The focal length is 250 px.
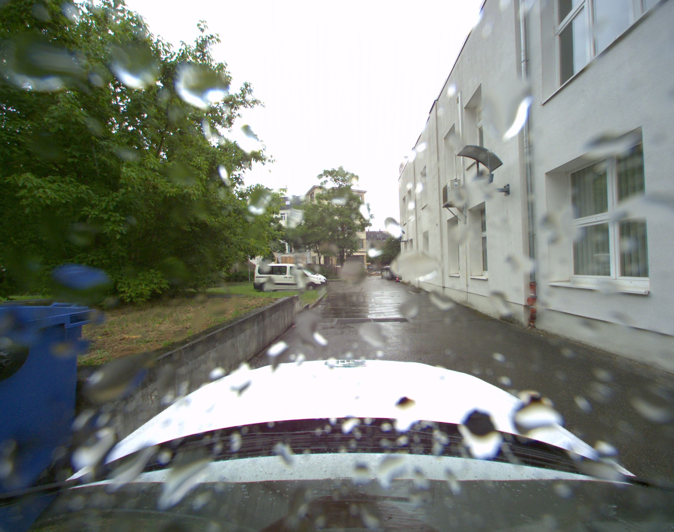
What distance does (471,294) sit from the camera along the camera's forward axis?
28.0 ft

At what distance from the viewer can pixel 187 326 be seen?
3640 mm

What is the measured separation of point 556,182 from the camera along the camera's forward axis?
5.28 meters

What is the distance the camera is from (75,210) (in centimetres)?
427

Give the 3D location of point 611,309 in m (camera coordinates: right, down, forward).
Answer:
(4.24, 0.70, 3.96)

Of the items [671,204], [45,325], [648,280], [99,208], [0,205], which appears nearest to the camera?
[45,325]

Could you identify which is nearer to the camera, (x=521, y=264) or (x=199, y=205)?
(x=521, y=264)

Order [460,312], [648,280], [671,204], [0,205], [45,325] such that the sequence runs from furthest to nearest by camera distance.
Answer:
[460,312], [0,205], [648,280], [671,204], [45,325]

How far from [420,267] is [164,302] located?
12.9 m

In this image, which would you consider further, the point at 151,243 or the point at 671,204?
the point at 151,243

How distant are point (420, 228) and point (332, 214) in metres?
19.7

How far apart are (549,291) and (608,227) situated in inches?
59.7

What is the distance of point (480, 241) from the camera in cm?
859

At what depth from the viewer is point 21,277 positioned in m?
4.75

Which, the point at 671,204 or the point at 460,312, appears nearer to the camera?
the point at 671,204

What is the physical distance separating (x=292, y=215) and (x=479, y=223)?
6093 cm

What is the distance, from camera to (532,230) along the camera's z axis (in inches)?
221

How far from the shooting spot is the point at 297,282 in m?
16.1

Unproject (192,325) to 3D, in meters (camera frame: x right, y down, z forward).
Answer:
(-2.10, 0.84, 3.54)

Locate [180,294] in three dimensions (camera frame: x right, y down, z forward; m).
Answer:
(-5.41, 0.99, 8.43)

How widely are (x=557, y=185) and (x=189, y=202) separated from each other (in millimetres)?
7864

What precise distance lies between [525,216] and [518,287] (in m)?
1.64

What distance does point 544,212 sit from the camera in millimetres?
5322
